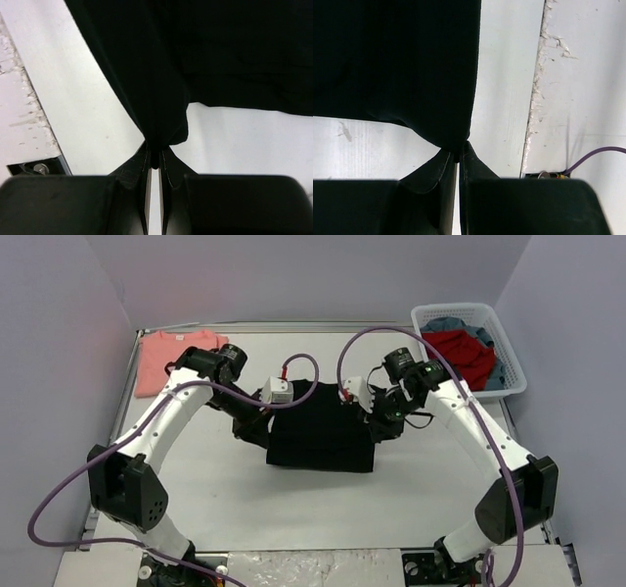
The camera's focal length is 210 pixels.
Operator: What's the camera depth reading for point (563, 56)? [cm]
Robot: 38.1
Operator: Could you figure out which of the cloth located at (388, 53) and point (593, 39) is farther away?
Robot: point (593, 39)
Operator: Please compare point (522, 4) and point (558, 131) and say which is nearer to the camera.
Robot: point (522, 4)
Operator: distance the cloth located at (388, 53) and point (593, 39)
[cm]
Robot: 37.1
